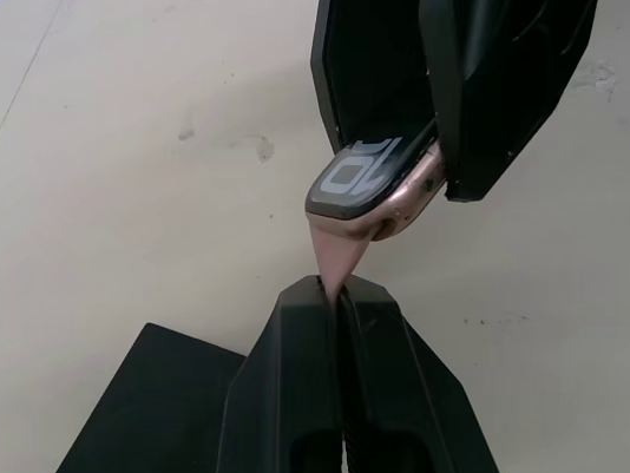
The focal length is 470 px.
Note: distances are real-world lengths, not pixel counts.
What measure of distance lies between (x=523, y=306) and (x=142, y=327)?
0.142 metres

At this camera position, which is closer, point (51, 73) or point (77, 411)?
point (77, 411)

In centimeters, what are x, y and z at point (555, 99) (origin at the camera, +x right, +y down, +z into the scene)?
(3.9, -2.2, 7.8)

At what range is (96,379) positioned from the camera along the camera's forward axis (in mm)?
176

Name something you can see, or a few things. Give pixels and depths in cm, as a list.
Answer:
- strap [332,270]: 8.5 cm

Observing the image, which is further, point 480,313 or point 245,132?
point 245,132

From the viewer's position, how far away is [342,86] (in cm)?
10.2

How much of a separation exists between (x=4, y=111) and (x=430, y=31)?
386mm

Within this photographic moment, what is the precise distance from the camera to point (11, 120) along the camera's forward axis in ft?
1.098

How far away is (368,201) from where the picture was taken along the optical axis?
0.260 feet

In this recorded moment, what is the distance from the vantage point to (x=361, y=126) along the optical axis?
0.104 meters

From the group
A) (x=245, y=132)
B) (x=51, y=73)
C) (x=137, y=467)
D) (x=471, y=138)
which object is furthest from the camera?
(x=51, y=73)

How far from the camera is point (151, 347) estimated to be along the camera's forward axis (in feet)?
0.570

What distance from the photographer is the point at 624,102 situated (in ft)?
0.637

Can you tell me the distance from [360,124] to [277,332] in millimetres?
54

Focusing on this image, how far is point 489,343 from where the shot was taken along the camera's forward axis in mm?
145

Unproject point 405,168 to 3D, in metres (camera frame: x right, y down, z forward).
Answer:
(0.015, -0.011, 0.079)
